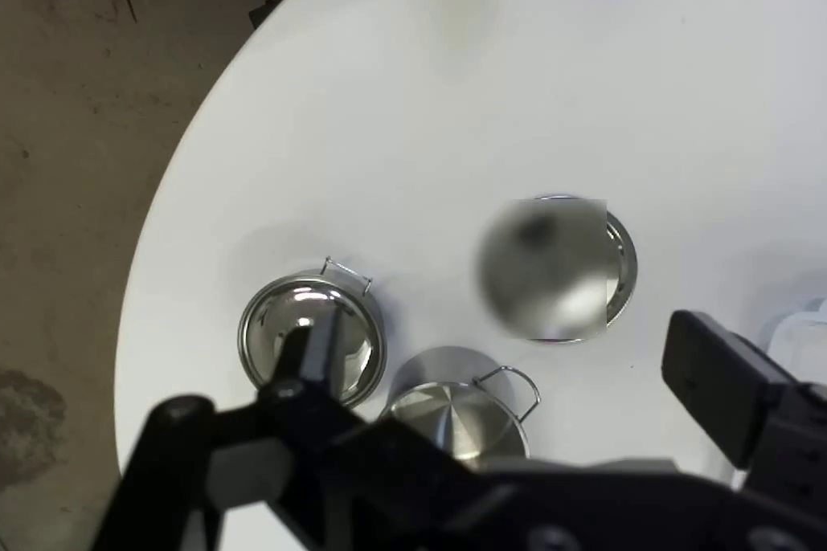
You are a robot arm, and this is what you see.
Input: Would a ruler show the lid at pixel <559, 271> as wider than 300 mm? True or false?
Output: false
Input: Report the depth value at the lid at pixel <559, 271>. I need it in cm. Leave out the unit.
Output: 38.9
